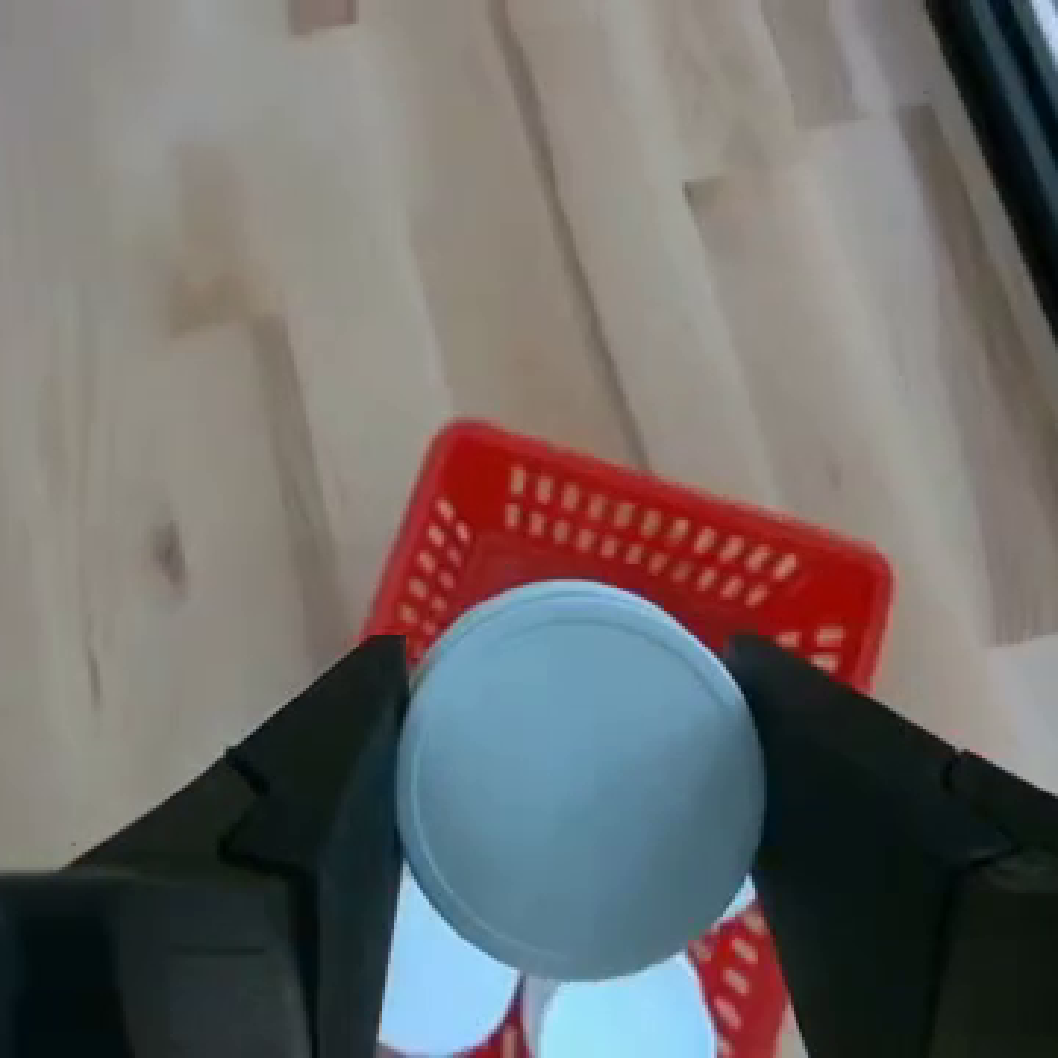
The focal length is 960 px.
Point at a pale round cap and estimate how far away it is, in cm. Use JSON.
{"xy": [580, 747], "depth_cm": 8.9}
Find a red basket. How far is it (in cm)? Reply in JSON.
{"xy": [530, 512], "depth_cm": 25.9}
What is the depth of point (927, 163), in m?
0.305
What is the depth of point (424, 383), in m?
0.293
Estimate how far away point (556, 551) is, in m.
0.276
